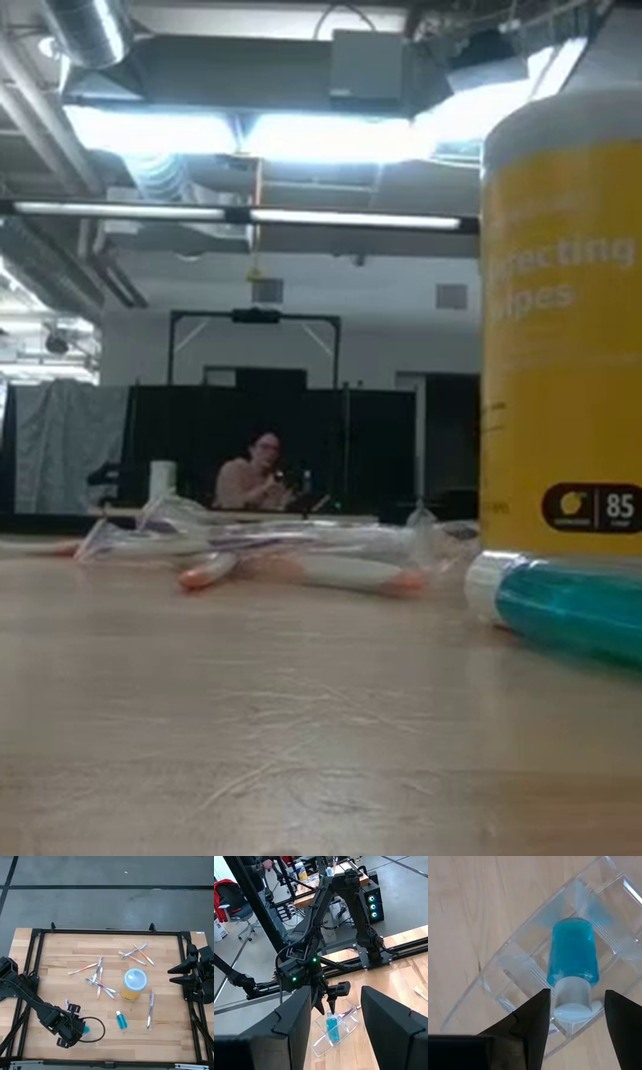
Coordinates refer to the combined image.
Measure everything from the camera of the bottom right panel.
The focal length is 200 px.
You're looking through the wrist camera. How would you move to aim straight at the teal tube at 571,956? Round it.
Answer: left: 0 cm / up: 2 cm
